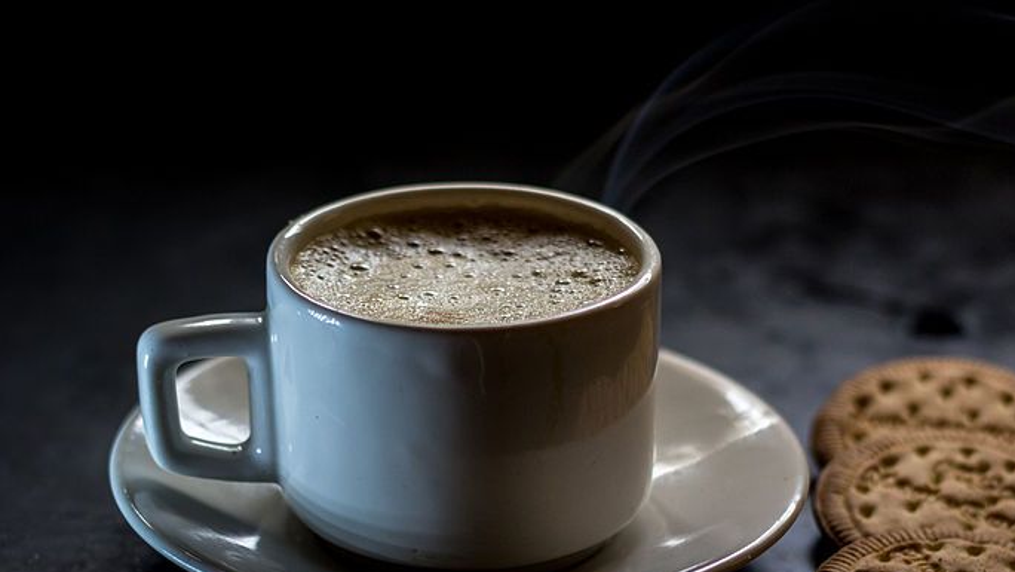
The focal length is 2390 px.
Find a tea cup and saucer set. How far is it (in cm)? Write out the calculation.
Position in the image: (448, 444)
Edge pixels: (116, 439), (805, 456)
Size in pixels = √((805 − 116)² + (456 − 439)²) = 689 px
Actual size ≈ 13.7 cm
Distance = focal length × actual size / size in pixels = 2390 × 13.7 / 689 = 47.5 cm
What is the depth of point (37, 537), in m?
0.53
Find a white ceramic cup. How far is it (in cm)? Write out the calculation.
Position in the image: (435, 406)
Edge pixels: (141, 397), (649, 415)
Size in pixels = √((649 − 141)² + (415 − 397)²) = 508 px
Actual size ≈ 10.0 cm
Distance = focal length × actual size / size in pixels = 2390 × 10.0 / 508 = 47.0 cm
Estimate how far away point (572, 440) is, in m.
0.47
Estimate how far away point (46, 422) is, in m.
0.58
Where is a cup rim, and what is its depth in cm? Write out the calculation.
Position in the image: (490, 187)
Edge pixels: (270, 247), (659, 256)
Size in pixels = √((659 − 270)² + (256 − 247)²) = 389 px
Actual size ≈ 8.0 cm
Distance = focal length × actual size / size in pixels = 2390 × 8.0 / 389 = 49.2 cm
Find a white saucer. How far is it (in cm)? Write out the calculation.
Position in the image: (638, 565)
Edge pixels: (134, 523), (805, 494)
Size in pixels = √((805 − 134)² + (523 − 494)²) = 672 px
Actual size ≈ 13.9 cm
Distance = focal length × actual size / size in pixels = 2390 × 13.9 / 672 = 49.4 cm
